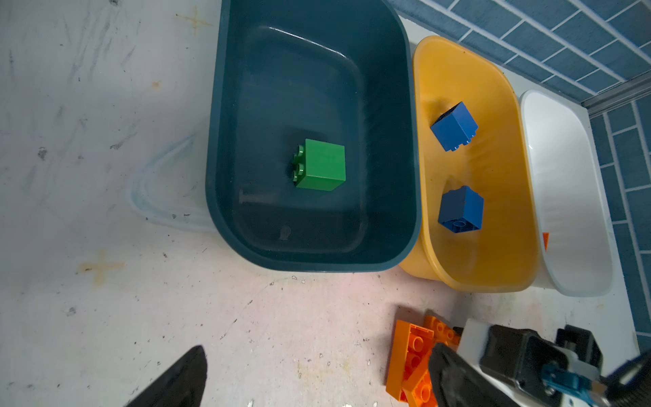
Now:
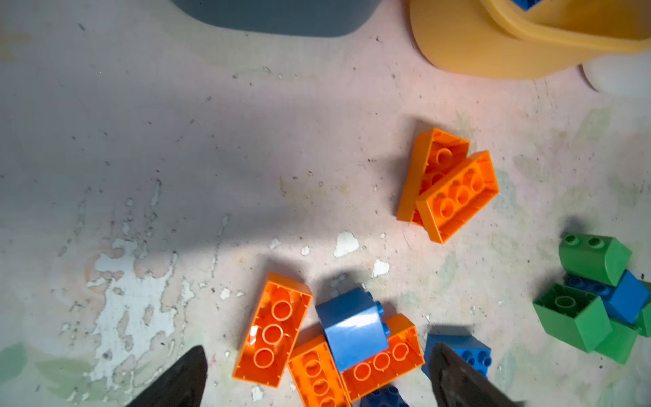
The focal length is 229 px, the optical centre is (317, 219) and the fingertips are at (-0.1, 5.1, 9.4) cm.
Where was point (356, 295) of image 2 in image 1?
out of view
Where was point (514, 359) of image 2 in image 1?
out of view
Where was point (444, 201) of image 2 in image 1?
[422, 387]
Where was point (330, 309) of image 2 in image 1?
out of view
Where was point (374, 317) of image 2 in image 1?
out of view
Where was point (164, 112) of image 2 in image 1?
[215, 315]
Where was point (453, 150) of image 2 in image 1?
[423, 338]
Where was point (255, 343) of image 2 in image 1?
out of view
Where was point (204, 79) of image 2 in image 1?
[249, 287]
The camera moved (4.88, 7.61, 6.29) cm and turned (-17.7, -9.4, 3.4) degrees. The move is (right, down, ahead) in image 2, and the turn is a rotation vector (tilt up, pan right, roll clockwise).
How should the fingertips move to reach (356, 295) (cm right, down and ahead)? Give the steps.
In image 1: out of view, so can't triangulate
Depth ≈ 17.1 cm
Right of the camera ≈ 2.9 cm
Down from the camera ≈ 5.3 cm
Offset = (right, down, depth) - fingertips = (2.9, 5.3, 17.1) - (-0.1, 5.1, 9.4) = (3.0, 0.2, 7.7) cm
Between the fingers? no
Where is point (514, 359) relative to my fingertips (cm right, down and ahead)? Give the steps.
In image 1: out of view, so can't triangulate
Depth ≈ 22.8 cm
Right of the camera ≈ 19.8 cm
Down from the camera ≈ 12.9 cm
Offset = (right, down, depth) - fingertips = (19.8, 12.9, 22.8) - (-0.1, 5.1, 9.4) = (19.9, 7.8, 13.4) cm
Between the fingers? no
